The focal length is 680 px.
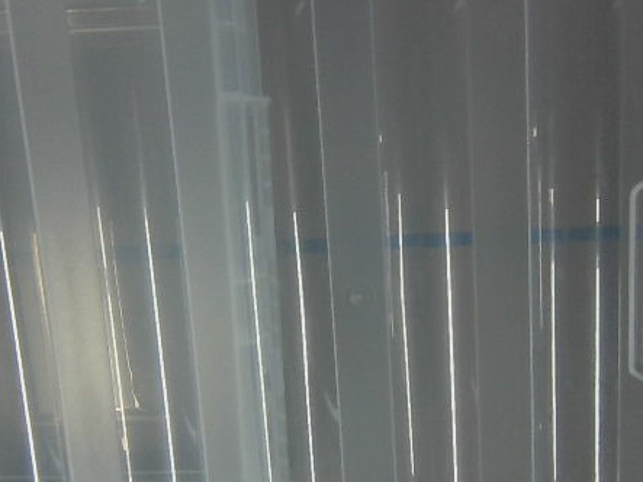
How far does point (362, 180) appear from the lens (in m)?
0.39

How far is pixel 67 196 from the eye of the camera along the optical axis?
0.38 meters

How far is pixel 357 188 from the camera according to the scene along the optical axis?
1.283 ft

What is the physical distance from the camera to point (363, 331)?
39.7 cm

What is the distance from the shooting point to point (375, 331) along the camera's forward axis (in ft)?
1.30
